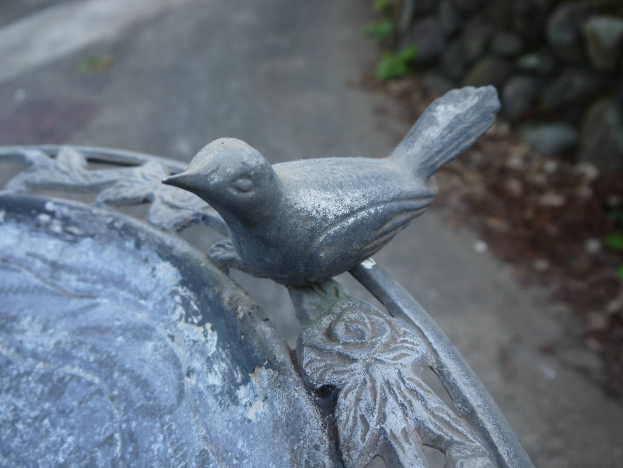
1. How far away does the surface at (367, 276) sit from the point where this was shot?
11.5 inches
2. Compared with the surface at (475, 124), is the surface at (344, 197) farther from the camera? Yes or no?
No
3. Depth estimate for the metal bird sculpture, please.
10.3 inches
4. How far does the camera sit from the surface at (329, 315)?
10.6 inches
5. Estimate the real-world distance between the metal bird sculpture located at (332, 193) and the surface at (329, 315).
1.7 inches
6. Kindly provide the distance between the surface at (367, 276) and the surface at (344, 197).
1.7 inches
